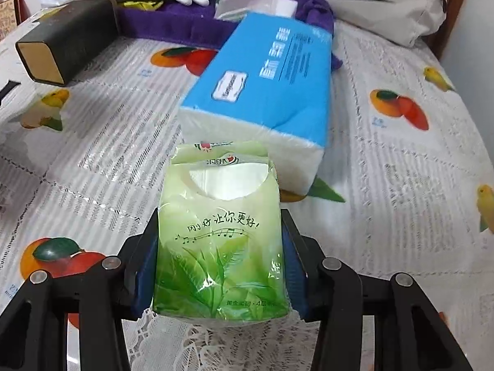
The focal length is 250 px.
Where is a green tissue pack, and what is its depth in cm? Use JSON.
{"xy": [219, 254], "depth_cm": 9.2}
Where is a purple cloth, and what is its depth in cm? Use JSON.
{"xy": [176, 22], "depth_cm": 27.1}
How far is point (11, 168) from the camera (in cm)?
17.4
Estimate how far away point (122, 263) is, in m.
0.075
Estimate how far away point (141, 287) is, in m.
0.070
